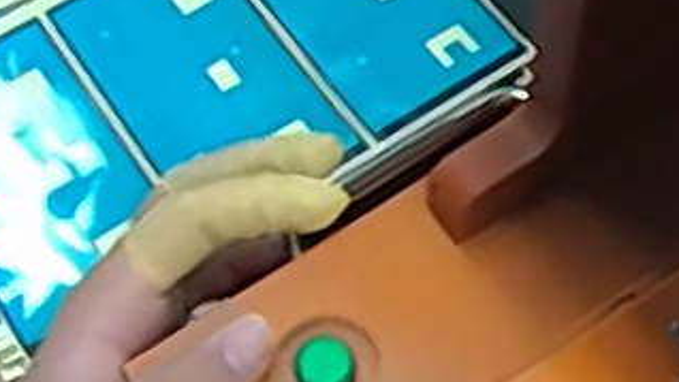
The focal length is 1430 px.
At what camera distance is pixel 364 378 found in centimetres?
40.7

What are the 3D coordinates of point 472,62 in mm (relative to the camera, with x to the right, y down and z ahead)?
(52, -50, 560)

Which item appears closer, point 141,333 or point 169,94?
point 141,333

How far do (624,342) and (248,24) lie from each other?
253mm

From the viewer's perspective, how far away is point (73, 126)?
1.863 ft

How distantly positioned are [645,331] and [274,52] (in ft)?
0.786

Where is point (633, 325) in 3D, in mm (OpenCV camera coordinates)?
(77, 35, 375)

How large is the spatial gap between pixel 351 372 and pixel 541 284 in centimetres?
6.3

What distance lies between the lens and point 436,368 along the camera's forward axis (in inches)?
16.12

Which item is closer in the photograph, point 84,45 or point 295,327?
point 295,327

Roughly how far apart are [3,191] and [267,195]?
0.599ft

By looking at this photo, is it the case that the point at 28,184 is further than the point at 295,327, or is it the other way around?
the point at 28,184

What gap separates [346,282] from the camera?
417 millimetres

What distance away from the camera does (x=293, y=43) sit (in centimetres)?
57.2

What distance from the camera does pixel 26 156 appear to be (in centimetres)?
56.4

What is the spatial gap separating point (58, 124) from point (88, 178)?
0.025 meters

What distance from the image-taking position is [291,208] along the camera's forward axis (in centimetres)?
41.7

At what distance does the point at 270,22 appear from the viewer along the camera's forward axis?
0.574 m

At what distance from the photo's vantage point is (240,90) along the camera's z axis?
0.562 m

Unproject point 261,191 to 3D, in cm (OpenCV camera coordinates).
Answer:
(-2.3, 0.0, 41.6)

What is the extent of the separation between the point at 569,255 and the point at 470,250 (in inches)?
1.16

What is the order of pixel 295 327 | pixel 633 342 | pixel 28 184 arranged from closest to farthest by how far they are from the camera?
pixel 633 342 < pixel 295 327 < pixel 28 184

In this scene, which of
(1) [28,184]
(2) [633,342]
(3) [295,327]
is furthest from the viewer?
(1) [28,184]
